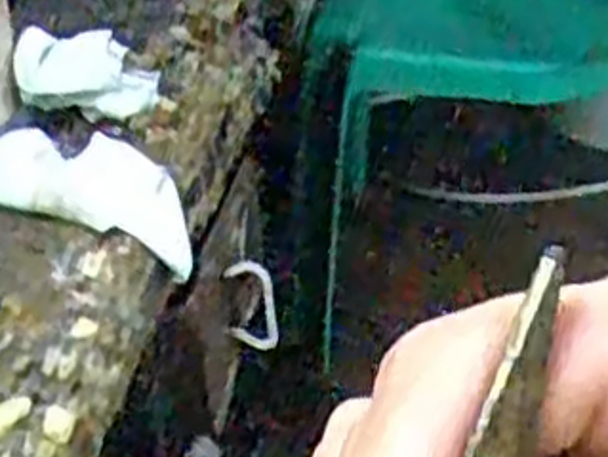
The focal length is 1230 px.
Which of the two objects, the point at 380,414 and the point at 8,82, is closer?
the point at 380,414

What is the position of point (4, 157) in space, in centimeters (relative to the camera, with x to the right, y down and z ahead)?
(-15.4, -3.7, 64.2)

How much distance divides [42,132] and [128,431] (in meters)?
0.199

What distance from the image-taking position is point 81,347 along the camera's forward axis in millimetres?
522

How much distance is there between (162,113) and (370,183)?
21.1cm

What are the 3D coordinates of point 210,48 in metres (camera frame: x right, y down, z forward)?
(-0.053, -0.103, 0.701)

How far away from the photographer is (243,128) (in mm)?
721

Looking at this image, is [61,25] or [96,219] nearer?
[96,219]

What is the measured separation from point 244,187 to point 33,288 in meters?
0.199

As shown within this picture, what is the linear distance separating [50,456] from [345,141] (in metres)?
0.373

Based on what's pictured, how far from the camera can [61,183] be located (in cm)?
60.8

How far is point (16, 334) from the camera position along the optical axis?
54.3 centimetres

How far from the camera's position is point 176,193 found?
0.616m

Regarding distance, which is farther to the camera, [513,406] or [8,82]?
[8,82]

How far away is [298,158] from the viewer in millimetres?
791

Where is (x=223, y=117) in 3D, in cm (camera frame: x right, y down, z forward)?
(-4.6, -6.4, 71.0)

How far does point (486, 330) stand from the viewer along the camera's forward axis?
0.171 m

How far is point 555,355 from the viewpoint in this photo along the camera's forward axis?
17.3cm

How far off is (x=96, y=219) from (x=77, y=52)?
0.441 ft

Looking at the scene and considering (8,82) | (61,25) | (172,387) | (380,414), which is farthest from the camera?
(61,25)

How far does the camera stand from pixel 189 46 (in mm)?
700

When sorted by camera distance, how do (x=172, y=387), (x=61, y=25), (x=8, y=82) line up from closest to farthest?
(x=172, y=387) < (x=8, y=82) < (x=61, y=25)

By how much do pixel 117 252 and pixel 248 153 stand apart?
0.167 m
